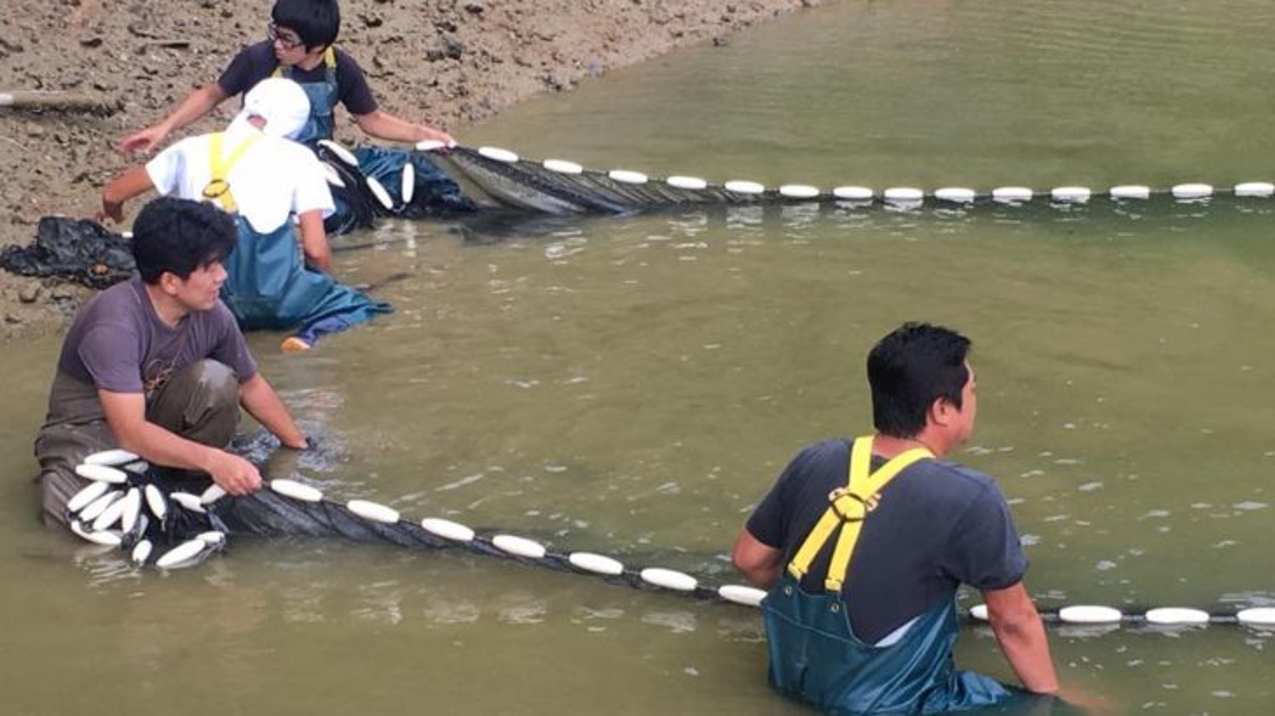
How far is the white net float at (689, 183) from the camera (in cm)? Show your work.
Opposite edges: (665, 180), (707, 184)
Real size ≈ 23.1 cm
Apparent size = sqrt((707 - 665)^2 + (184 - 180)^2) = 42 px
Focal length ≈ 1730 px
Depth = focal length * real size / apparent size = 1730 * 23.1 / 42 = 951.5 cm
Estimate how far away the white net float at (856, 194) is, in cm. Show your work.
Opposite edges: (833, 193), (873, 193)
Real size ≈ 22.2 cm
Apparent size = 873 - 833 = 40 px
Depth = focal length * real size / apparent size = 1730 * 22.2 / 40 = 960.1 cm
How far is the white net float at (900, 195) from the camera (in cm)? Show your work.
Opposite edges: (882, 195), (924, 195)
Real size ≈ 22.7 cm
Apparent size = 924 - 882 = 42 px
Depth = focal length * real size / apparent size = 1730 * 22.7 / 42 = 935.0 cm
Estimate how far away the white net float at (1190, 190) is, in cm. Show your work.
Opposite edges: (1171, 191), (1213, 190)
Real size ≈ 23.1 cm
Apparent size = sqrt((1213 - 1171)^2 + (191 - 190)^2) = 42 px
Depth = focal length * real size / apparent size = 1730 * 23.1 / 42 = 951.5 cm
